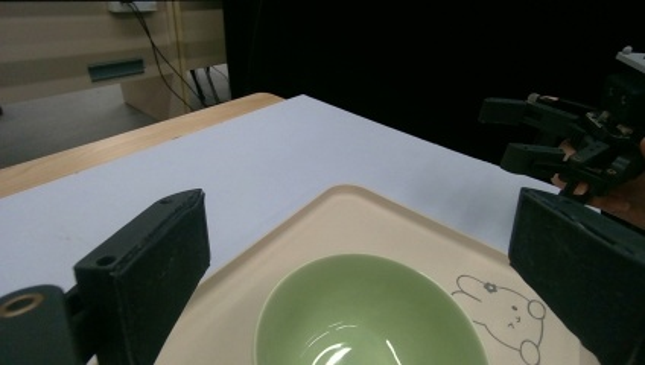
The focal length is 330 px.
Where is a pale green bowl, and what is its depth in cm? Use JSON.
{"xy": [356, 311], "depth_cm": 22.8}
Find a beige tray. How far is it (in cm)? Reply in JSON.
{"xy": [350, 222], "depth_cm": 34.1}
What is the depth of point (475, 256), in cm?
31.9
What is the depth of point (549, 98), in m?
0.327
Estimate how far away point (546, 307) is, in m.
0.274
